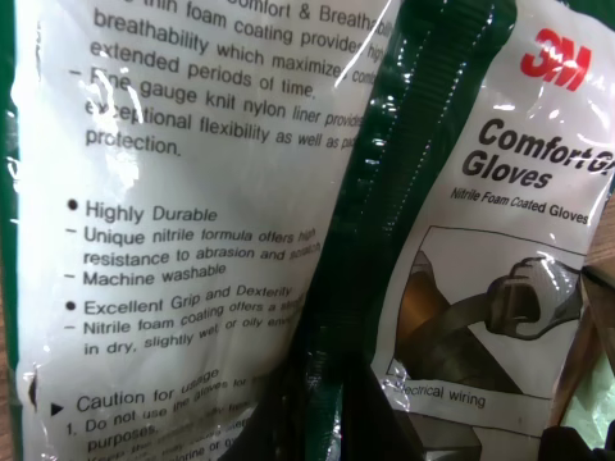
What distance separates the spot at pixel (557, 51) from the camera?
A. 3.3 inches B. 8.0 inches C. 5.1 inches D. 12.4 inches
A
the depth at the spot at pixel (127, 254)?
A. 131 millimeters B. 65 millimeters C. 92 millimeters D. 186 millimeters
B
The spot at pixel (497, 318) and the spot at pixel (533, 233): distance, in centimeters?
2.3 centimeters
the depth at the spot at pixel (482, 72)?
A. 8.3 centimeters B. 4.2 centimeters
A
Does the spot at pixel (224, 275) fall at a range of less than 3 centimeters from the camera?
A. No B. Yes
A
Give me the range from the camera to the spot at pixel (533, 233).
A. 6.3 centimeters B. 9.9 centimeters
B
